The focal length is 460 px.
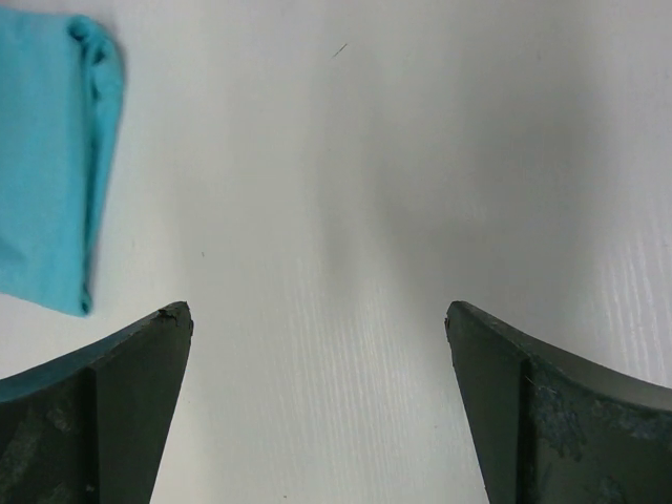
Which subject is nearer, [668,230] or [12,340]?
[668,230]

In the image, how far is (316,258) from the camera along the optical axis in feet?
0.955

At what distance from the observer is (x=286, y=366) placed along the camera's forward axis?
30.5cm

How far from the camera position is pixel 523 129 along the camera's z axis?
24.6cm

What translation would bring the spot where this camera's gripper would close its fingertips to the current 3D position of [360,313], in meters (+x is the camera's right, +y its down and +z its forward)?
(0.022, 0.020, 0.135)

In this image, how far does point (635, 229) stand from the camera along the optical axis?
233 mm

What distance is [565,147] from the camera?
0.787ft

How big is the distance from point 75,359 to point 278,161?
0.219m

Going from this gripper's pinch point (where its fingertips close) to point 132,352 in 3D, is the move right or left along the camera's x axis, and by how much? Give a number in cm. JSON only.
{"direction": "left", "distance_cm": 4.1}

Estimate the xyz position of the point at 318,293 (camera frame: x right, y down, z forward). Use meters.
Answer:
(-0.012, 0.026, 0.293)

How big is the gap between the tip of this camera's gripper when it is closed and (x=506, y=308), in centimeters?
14.8

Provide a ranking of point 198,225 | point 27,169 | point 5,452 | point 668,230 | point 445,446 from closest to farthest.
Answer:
point 5,452, point 668,230, point 445,446, point 198,225, point 27,169

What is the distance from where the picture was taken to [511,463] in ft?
0.331

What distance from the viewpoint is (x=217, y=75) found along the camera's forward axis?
308 mm

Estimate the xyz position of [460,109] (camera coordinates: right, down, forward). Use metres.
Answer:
(0.069, -0.080, 0.256)

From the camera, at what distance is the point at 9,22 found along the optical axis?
36.7 centimetres

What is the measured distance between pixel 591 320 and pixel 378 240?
12.3cm

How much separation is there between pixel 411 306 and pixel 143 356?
0.618ft

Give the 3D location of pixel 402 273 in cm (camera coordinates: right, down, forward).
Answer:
(3.9, 1.3, 27.4)

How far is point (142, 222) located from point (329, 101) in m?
0.169

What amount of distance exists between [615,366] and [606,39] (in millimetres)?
168

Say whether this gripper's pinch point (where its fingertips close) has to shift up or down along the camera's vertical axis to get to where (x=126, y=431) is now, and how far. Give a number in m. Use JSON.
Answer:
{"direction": "down", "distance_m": 0.022}

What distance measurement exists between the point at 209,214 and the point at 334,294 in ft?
0.350

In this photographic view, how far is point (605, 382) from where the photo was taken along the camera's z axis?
82mm

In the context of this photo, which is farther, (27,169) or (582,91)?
(27,169)

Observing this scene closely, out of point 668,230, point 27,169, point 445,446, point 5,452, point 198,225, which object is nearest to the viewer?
point 5,452

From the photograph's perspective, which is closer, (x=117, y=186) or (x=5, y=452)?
(x=5, y=452)
